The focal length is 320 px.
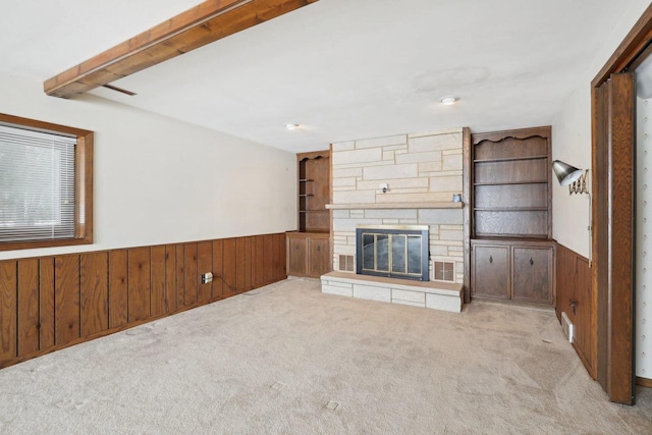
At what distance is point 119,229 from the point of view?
3273 millimetres

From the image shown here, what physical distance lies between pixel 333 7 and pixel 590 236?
7.80ft

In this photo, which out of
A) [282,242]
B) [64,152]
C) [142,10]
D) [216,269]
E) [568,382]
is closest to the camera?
[142,10]

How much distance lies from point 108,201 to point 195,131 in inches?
54.0

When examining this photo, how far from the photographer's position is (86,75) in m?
2.36

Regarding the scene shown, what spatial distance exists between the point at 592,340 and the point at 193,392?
283 centimetres

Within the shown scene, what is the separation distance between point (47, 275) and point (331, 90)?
2.94 m

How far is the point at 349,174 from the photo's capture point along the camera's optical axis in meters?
5.03

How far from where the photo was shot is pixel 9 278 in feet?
8.38

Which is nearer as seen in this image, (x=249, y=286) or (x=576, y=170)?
(x=576, y=170)

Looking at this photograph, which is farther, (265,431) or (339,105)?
(339,105)

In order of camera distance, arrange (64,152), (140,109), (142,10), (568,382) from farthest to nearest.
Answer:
(140,109) → (64,152) → (568,382) → (142,10)

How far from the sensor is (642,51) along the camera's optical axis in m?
1.79

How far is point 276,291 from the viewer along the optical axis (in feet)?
15.8

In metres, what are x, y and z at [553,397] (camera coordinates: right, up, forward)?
(1.47, -1.17, 2.09)

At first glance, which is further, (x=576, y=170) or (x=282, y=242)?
(x=282, y=242)

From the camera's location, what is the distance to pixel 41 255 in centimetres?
273

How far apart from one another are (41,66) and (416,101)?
314 centimetres

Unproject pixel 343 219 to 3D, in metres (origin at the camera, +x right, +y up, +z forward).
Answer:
(0.28, -0.03, 5.12)

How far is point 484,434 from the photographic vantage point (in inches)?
68.8

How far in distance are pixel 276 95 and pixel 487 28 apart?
1.82m

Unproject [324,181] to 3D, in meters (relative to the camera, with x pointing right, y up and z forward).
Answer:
(-0.03, 0.66, 5.98)

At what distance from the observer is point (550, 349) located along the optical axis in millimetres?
2803
